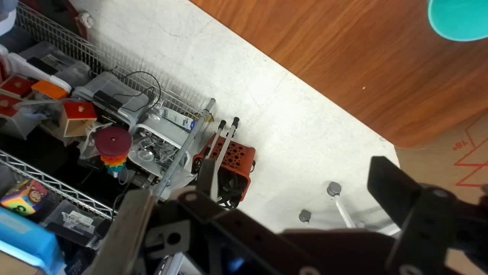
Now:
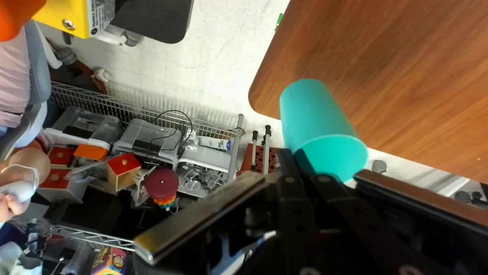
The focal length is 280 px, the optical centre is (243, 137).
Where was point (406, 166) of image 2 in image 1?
[360, 196]
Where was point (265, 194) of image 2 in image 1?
moved
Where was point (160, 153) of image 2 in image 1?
[119, 110]
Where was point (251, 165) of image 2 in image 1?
[208, 153]
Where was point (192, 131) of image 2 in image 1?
[159, 100]
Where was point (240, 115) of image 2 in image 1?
[212, 99]
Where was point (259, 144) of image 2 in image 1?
[223, 135]
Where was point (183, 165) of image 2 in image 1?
[141, 131]
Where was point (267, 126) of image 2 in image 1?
[235, 118]
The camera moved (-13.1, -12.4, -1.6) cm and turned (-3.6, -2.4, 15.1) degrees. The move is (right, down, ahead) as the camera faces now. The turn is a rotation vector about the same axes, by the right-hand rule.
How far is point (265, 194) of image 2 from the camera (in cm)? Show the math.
Match in image 1: it moved, so can't triangulate
Depth ≈ 12.3 cm
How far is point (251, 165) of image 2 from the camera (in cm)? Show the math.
Match in image 1: (208, 153)
Lens distortion: small
Corrected for the turn = (208, 153) rotated by (3.6, 2.4, -15.1) degrees = (223, 143)
Parallax in x = 223 − 251 = -28 px
Pixels from centre = 223 − 243 = -20 px
Depth = (focal length × move right − pixels from centre × move ahead) / parallax = (280 × (-13.1) − (-20) × (-1.6)) / (-28) = (-3668 − 32) / (-28) = -3700 / (-28) = 132.1 cm
